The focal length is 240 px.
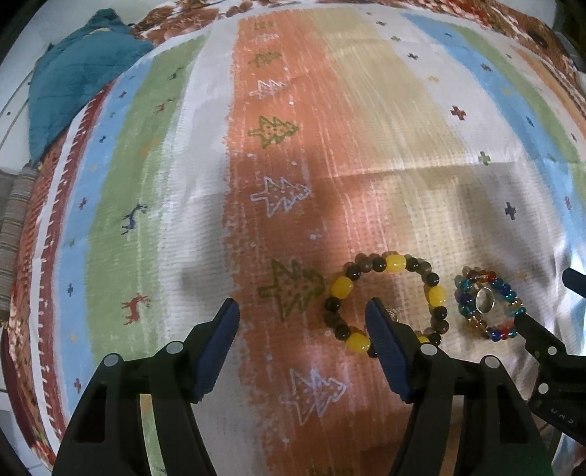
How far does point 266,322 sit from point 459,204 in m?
0.164

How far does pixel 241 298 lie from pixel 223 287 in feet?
0.048

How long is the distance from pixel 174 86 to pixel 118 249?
0.752 feet

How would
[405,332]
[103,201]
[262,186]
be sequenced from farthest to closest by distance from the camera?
[103,201], [262,186], [405,332]

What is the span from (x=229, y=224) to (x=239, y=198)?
21mm

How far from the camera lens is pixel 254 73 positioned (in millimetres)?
220

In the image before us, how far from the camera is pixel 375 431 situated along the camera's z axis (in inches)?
4.24

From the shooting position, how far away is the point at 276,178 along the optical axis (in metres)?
0.172

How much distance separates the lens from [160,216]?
0.580ft

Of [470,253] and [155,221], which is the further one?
[155,221]

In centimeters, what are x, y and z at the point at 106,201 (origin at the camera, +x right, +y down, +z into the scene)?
(-21.1, -4.3, 20.1)

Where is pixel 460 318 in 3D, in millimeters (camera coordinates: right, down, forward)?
(113, 54, 123)

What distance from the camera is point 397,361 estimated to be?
70mm

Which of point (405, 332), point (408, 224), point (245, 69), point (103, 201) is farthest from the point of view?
point (245, 69)

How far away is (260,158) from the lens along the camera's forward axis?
7.07 inches

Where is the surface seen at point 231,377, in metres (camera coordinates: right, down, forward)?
(-0.041, 0.089, 0.130)

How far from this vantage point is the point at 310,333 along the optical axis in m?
0.134

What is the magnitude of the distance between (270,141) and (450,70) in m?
0.259

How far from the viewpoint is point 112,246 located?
0.590 ft

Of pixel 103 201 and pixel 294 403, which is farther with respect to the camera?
pixel 103 201

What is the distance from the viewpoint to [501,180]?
145 millimetres

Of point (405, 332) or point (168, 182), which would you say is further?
point (168, 182)

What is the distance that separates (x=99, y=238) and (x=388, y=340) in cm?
26.7
